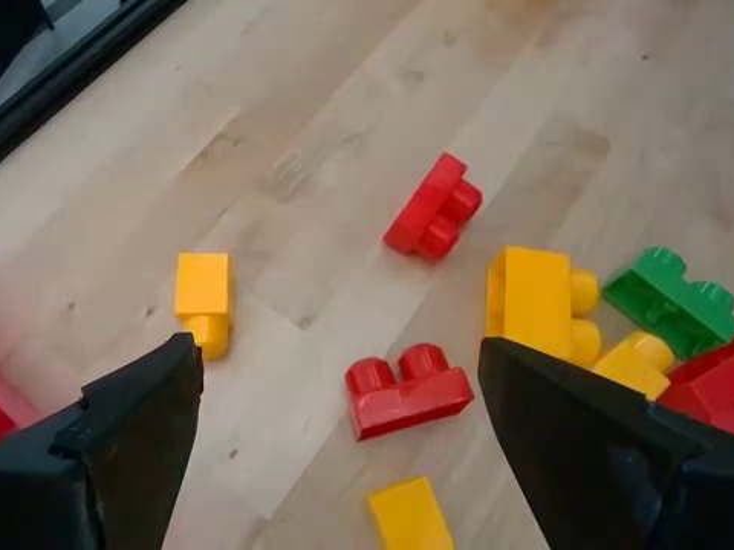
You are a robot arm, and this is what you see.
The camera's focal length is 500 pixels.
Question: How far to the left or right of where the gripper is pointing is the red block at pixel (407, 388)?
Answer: Right: 2.0 in.

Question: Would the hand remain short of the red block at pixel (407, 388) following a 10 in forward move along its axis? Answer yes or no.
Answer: No.

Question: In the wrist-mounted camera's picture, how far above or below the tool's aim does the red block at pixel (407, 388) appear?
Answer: Down: 3.6 in.

